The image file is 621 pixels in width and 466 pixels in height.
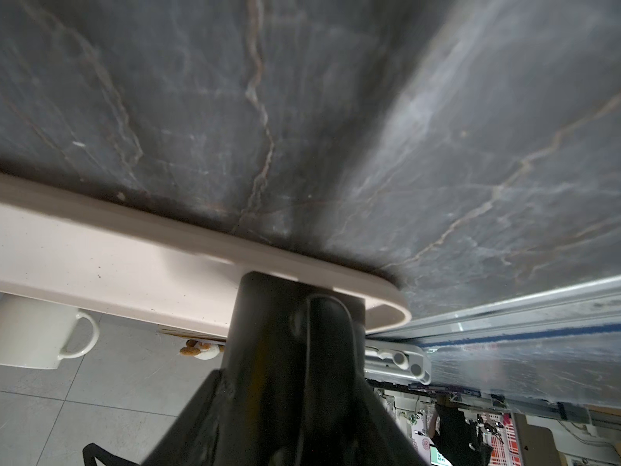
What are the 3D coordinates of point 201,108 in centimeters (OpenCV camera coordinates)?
(-2.7, -2.9, 6.3)

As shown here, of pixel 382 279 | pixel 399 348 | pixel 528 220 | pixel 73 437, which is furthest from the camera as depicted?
pixel 73 437

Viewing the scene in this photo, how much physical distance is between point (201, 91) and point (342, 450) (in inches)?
4.00

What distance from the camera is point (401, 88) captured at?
0.056 metres

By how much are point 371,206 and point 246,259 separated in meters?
0.054

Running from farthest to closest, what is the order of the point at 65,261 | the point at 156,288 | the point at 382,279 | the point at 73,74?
the point at 156,288 → the point at 65,261 → the point at 382,279 → the point at 73,74

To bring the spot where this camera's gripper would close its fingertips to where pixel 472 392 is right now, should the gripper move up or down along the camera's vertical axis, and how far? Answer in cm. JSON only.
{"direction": "down", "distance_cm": 29.6}

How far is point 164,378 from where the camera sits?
67.7 cm

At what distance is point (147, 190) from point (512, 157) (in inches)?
4.46

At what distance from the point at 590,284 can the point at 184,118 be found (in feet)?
0.547

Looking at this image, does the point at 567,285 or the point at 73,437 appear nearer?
the point at 567,285

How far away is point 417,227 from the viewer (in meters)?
0.097

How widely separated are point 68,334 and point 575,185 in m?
0.466

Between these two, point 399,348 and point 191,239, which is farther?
point 399,348

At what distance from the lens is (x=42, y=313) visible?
28.4 cm

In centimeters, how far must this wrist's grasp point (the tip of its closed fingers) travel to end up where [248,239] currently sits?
5.7

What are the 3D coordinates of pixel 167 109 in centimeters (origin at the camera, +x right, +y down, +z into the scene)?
(-3.7, -2.9, 6.4)

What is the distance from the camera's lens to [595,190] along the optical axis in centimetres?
7.5

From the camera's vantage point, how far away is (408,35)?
48mm

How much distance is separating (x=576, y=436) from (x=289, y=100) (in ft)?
3.422

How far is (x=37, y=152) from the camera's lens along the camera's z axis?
8.1cm

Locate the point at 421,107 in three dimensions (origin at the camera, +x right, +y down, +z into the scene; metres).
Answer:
(0.024, -0.025, 0.059)

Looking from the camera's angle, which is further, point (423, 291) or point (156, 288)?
point (156, 288)

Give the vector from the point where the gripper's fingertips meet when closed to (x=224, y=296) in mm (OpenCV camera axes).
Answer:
(-64, -2, 115)

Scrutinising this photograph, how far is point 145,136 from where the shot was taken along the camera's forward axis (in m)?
0.071

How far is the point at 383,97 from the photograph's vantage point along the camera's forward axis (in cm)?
5.7

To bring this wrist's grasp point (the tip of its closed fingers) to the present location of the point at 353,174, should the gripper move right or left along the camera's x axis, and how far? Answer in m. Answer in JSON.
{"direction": "right", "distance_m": 0.021}
